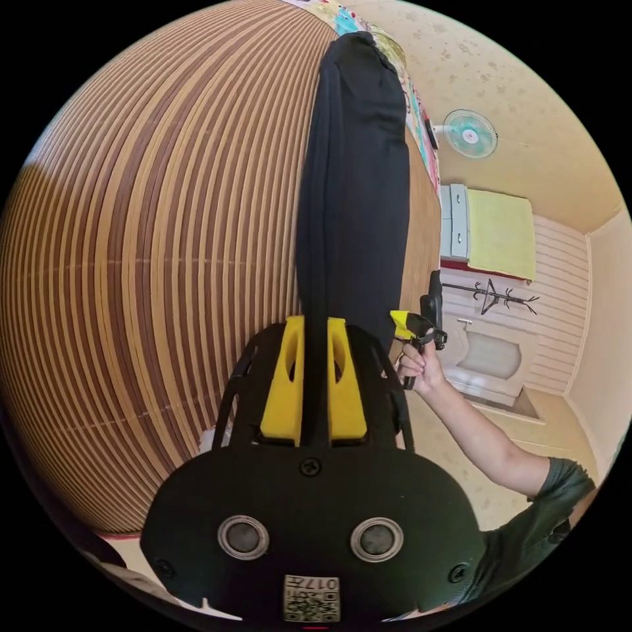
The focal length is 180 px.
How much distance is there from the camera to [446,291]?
77.26 inches

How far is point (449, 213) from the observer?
4.777 feet

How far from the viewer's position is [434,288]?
2.694ft

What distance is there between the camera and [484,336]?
175.5cm

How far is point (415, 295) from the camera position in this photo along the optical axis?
0.555m

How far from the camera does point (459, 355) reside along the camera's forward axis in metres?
1.995

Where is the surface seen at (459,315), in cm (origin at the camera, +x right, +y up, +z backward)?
(175.1, 7.8, -191.1)

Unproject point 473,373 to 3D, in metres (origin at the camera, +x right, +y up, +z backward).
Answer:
(2.055, -0.686, -1.891)

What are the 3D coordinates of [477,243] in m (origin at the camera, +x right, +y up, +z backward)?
(1.679, 0.833, -1.418)

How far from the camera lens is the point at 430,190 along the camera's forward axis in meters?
0.597

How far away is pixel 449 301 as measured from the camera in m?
1.963

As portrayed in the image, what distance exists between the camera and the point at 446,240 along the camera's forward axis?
60.56 inches
